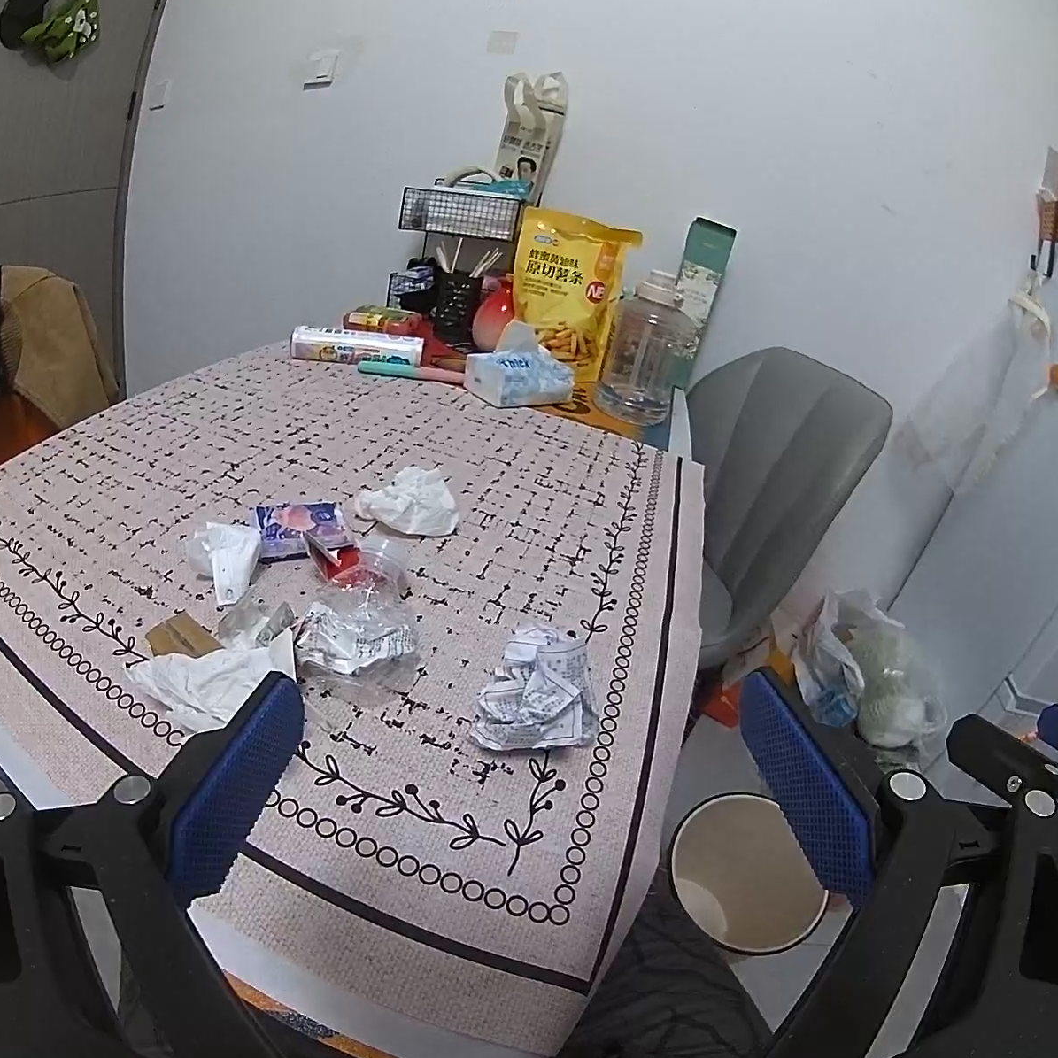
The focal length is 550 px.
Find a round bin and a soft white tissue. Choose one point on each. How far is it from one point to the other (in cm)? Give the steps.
Round bin: pixel (743, 879), depth ≈ 66.6 cm
Soft white tissue: pixel (413, 504), depth ≈ 43.4 cm
Gap across the image ≈ 72.2 cm
Depth gap = 66.6 - 43.4 = 23.2 cm
Distance = sqrt(gap across the image^2 + depth gap^2) = sqrt(72.2^2 + 23.2^2) = 75.8 cm
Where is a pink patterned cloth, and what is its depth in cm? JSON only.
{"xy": [458, 884], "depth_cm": 21.5}
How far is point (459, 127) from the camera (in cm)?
100.6
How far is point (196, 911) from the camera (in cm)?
16.4
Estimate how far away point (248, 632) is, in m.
0.303
